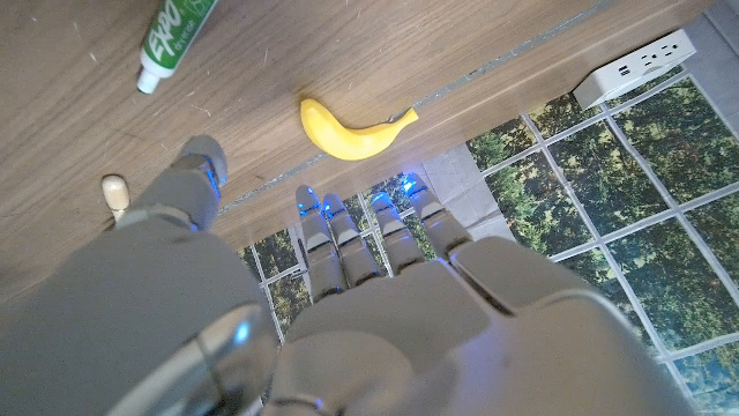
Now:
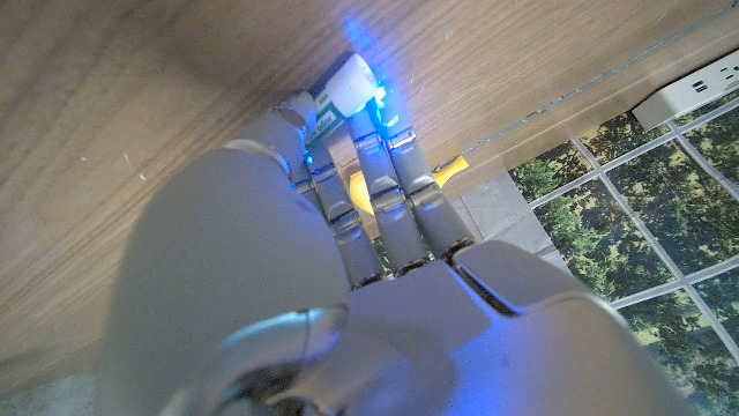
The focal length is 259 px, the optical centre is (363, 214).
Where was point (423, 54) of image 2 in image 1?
out of view
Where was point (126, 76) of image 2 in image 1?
out of view
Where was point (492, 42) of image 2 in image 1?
out of view
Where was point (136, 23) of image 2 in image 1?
out of view
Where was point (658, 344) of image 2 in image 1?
hidden
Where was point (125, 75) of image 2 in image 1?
out of view
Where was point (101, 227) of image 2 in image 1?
out of view
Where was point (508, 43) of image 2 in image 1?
out of view
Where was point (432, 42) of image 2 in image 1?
out of view
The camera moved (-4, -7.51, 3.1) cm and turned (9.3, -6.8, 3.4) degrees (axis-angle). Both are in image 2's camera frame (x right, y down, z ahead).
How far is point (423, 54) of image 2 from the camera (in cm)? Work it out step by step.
Match in image 1: out of view, so can't triangulate
Depth ≈ 11.8 cm
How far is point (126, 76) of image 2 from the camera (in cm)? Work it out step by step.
Match in image 1: out of view, so can't triangulate
Depth ≈ 7.7 cm
